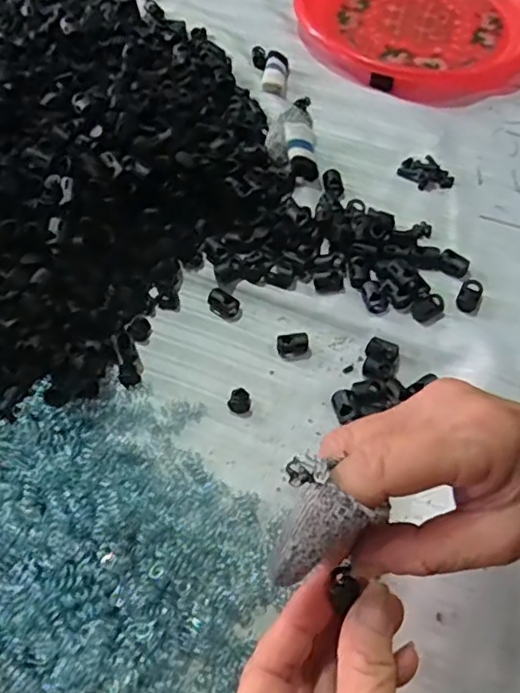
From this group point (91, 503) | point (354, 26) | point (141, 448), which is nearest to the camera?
point (91, 503)

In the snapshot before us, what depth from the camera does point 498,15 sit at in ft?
1.729

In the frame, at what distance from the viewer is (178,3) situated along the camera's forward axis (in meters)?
0.586

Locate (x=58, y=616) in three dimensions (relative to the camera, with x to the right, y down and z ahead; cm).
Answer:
(-8.9, 12.1, 27.1)

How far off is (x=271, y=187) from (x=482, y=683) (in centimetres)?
33.3

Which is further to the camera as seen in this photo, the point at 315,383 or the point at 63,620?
the point at 315,383

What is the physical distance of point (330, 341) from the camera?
1.262ft

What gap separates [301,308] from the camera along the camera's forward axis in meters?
0.393

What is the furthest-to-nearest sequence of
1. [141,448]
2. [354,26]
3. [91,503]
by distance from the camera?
[354,26] > [141,448] > [91,503]

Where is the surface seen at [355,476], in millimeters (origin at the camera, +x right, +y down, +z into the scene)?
(32, 43, 196)

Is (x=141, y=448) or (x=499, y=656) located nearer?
(x=499, y=656)

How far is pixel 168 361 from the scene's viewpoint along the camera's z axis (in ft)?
1.242

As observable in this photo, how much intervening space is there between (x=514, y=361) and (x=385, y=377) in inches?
3.10

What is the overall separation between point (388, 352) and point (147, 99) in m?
0.238

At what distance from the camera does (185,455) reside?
340mm

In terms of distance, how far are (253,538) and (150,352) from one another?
0.442 feet

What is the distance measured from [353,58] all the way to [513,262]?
22.8cm

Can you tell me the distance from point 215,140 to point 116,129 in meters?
0.067

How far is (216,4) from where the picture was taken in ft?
1.907

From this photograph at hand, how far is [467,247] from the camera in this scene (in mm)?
409

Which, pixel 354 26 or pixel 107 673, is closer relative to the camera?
pixel 107 673

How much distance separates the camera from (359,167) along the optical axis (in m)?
0.463

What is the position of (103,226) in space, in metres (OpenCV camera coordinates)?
(-0.096, -0.074, 0.392)
